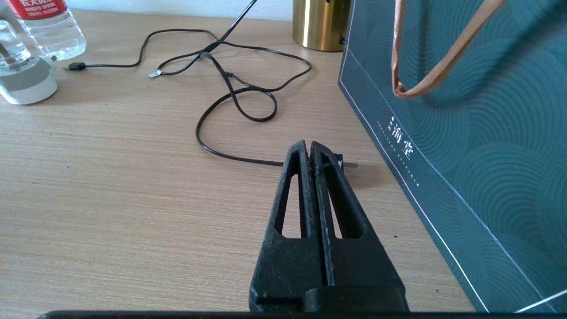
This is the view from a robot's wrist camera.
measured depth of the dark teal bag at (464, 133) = 19 centimeters.
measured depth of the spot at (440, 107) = 21 centimeters.
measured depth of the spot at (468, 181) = 19 centimeters.
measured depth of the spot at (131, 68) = 42 centimeters.
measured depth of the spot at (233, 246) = 23 centimeters.
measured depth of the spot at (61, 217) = 25 centimeters.
